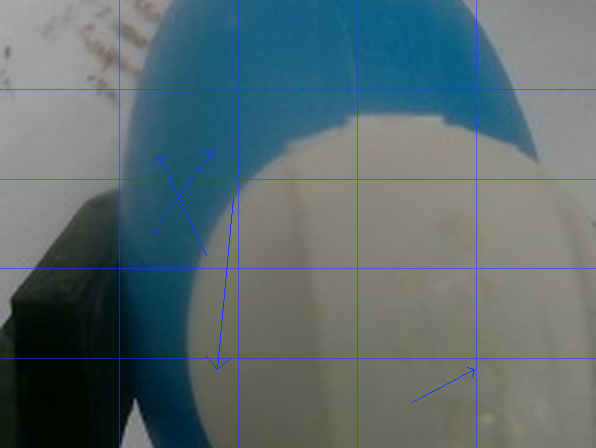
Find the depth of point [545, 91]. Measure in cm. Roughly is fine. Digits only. 24
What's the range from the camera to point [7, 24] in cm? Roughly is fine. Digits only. 22
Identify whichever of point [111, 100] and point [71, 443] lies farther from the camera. point [111, 100]
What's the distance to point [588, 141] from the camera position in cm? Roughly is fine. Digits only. 25
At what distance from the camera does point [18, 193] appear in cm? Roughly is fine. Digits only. 22
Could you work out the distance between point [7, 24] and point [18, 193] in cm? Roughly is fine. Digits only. 6
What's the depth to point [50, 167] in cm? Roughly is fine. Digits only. 22
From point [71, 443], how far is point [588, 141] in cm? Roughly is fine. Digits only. 23
